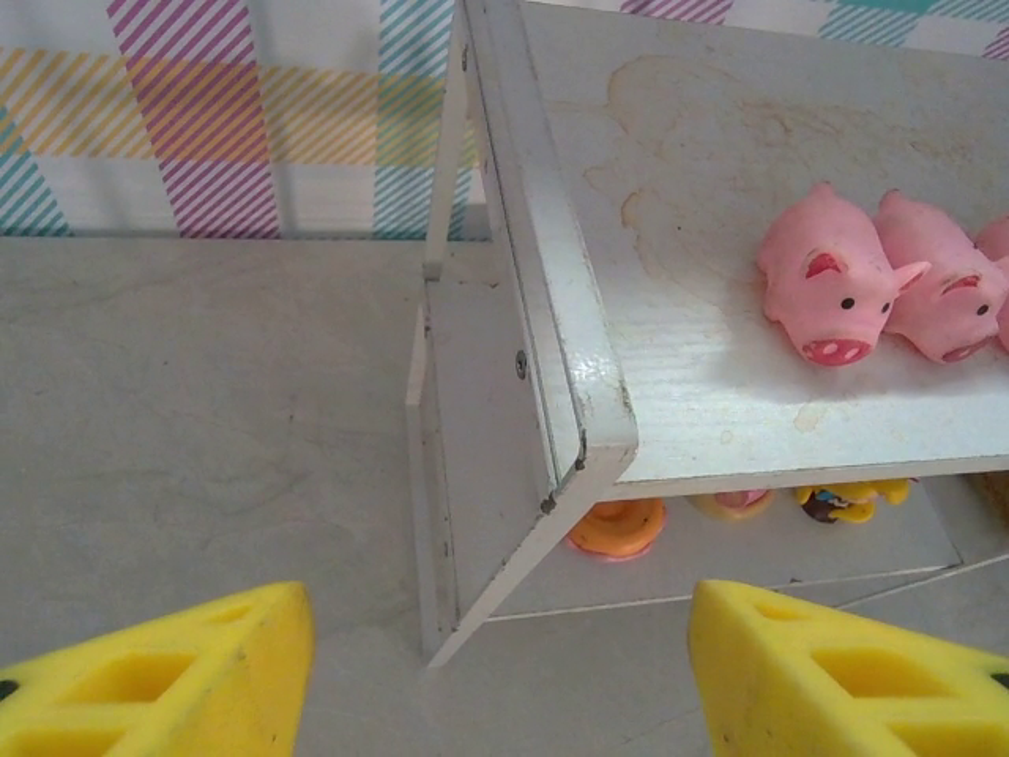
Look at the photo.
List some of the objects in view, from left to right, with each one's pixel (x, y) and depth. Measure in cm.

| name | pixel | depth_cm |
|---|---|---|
| white wooden shelf | [610, 338] | 13.0 |
| orange donut toy | [618, 530] | 29.9 |
| pink pig toy | [833, 287] | 15.3 |
| yellow toy figure | [850, 502] | 32.5 |
| pink pig toy | [953, 313] | 16.2 |
| pink pig toy | [994, 240] | 19.0 |

